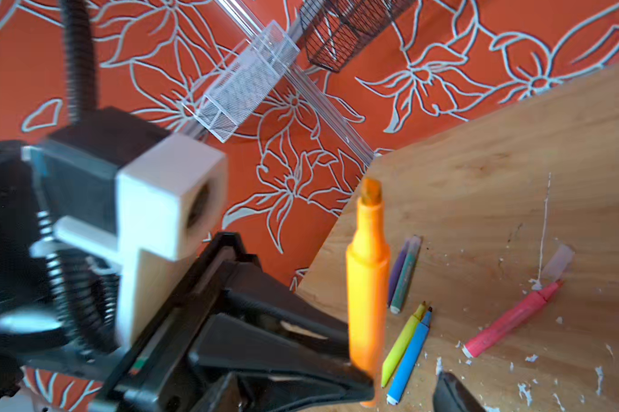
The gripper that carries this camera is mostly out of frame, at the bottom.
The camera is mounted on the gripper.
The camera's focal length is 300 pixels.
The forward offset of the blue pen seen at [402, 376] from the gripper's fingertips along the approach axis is 19.1 cm.
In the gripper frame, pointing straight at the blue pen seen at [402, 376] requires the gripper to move down.
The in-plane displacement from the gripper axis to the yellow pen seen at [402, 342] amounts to 9.2 cm to the right and 23.9 cm down.
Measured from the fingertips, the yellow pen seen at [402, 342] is 34.5 cm away.
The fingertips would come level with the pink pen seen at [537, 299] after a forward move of 18.0 cm.
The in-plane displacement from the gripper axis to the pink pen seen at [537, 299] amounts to 21.1 cm to the right and 12.5 cm down.
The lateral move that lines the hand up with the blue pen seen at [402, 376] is 8.5 cm to the right.
